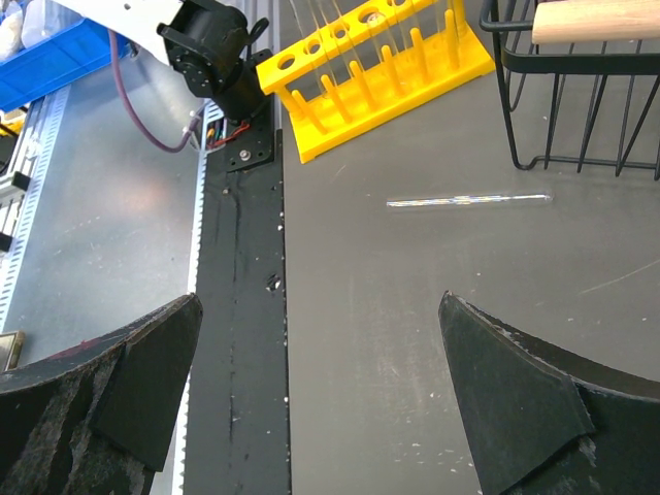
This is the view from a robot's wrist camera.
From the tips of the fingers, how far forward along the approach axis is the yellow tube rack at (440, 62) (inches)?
About 14.2 inches along the axis.
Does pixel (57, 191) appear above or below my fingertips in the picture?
In the picture, pixel (57, 191) is above the fingertips.
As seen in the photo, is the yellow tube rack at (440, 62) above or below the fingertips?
In the photo, the yellow tube rack at (440, 62) is above the fingertips.
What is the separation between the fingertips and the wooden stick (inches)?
Estimated at 7.0 inches.
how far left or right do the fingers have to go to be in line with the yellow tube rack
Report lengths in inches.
For the yellow tube rack: 5.0 inches to the right.
